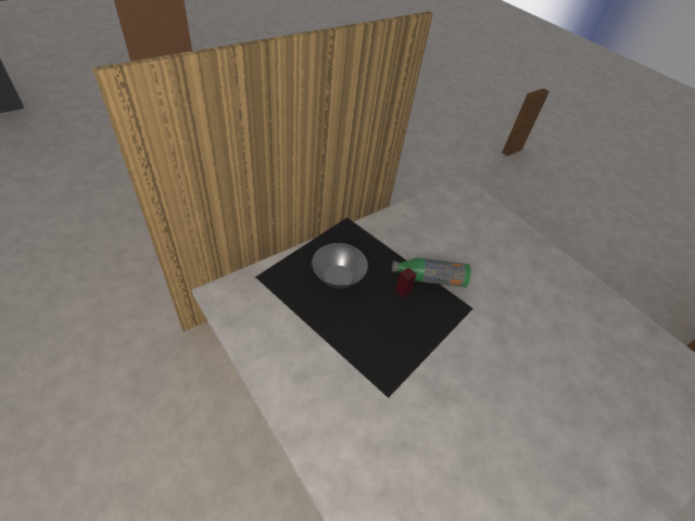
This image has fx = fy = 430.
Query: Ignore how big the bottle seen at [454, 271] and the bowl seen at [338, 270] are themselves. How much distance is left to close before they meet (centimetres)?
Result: 7.8
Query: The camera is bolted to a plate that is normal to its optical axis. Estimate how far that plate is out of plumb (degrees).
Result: 48
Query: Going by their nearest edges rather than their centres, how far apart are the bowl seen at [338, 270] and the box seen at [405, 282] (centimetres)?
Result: 8.7
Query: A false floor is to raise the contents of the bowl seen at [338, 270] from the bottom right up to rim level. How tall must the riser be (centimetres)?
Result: 5.6
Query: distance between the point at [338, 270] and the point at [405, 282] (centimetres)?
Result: 19.8
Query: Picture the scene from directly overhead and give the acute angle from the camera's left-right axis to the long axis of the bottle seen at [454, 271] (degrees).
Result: 5
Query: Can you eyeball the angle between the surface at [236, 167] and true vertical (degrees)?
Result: 0
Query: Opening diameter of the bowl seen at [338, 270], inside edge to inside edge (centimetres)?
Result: 14.9
